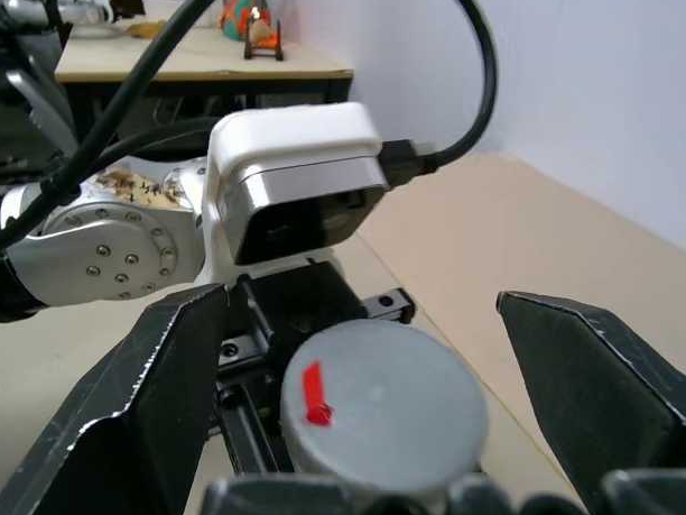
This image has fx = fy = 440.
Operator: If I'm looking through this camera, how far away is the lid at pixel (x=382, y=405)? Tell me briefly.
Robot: Roughly 0.104 metres.
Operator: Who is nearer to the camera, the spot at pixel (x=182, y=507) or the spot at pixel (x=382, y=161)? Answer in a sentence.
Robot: The spot at pixel (x=182, y=507) is closer.
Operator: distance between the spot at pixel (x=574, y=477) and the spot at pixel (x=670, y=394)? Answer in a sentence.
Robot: My estimate is 0.026 metres.
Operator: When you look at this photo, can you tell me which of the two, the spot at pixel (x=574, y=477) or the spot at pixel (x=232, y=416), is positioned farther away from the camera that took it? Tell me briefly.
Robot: The spot at pixel (x=232, y=416), I'd say.
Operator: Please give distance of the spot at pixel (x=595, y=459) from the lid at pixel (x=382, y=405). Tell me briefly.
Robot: About 0.045 metres apart.
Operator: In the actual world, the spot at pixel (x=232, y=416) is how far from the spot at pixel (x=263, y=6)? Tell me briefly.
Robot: Roughly 1.402 metres.
